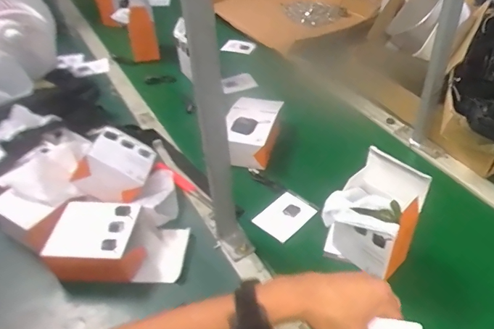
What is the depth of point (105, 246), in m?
0.571
